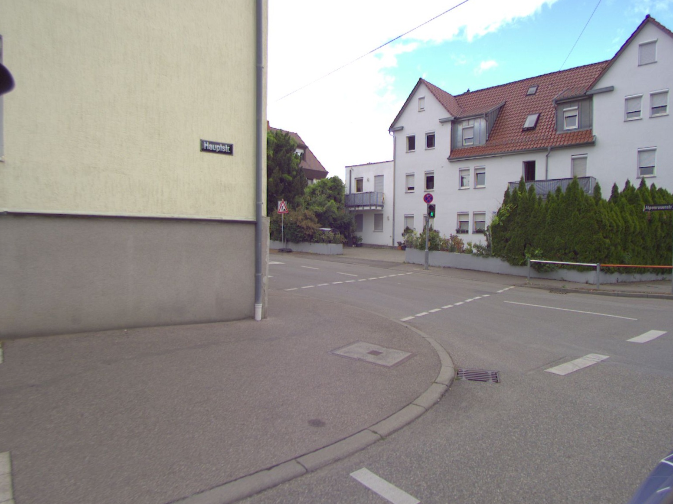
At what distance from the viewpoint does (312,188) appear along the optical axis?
110 feet

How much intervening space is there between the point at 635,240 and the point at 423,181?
16576mm

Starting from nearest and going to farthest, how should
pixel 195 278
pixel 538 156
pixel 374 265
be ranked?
pixel 195 278 < pixel 374 265 < pixel 538 156

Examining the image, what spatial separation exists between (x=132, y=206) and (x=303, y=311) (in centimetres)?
345

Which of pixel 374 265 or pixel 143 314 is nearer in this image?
pixel 143 314

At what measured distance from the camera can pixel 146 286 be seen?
20.1ft

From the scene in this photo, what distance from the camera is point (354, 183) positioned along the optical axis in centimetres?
3605

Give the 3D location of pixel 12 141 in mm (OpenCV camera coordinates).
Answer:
(-3941, -1300, 5161)

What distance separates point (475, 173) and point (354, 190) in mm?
10616

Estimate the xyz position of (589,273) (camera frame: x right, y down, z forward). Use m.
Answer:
(8.94, 0.72, 15.39)

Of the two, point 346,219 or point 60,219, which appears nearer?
point 60,219

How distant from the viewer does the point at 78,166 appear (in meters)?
5.57

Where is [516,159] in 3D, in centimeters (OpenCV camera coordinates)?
(1122, -553, 2698)

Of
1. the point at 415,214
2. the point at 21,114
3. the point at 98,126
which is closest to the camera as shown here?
the point at 21,114

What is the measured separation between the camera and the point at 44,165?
5375 millimetres

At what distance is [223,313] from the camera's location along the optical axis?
6820 mm

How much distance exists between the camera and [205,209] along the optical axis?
262 inches

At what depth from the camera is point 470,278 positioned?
16.0m

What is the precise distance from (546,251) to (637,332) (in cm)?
880

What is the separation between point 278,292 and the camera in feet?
34.3

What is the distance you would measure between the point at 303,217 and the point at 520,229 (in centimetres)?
1196

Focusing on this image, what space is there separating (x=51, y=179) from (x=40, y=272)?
3.76ft
